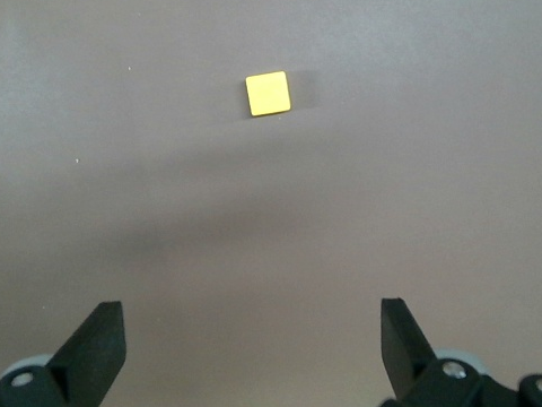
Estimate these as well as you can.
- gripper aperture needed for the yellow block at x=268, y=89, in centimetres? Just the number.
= 5.0
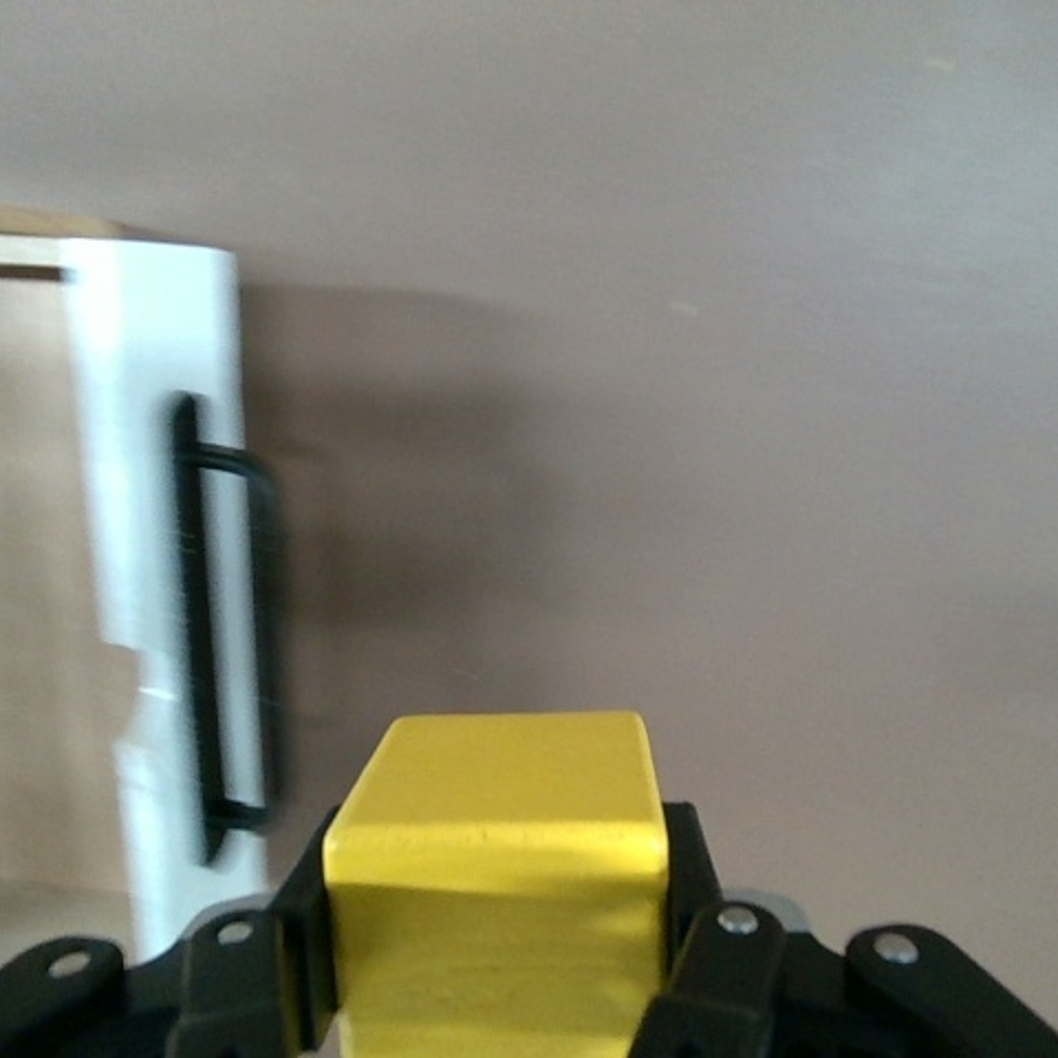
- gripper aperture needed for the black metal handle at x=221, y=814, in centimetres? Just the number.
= 3.7
